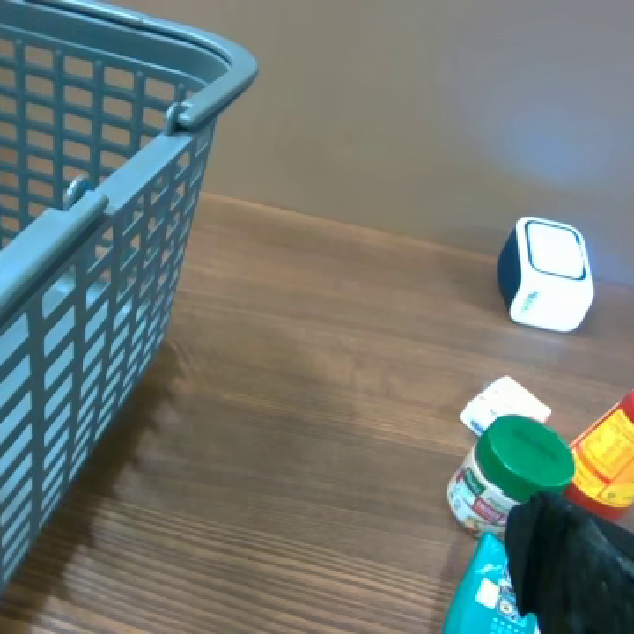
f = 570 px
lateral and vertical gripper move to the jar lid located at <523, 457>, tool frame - 7.9 inches to the right, 8.0 inches down.
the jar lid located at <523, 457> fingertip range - 15.2 inches.
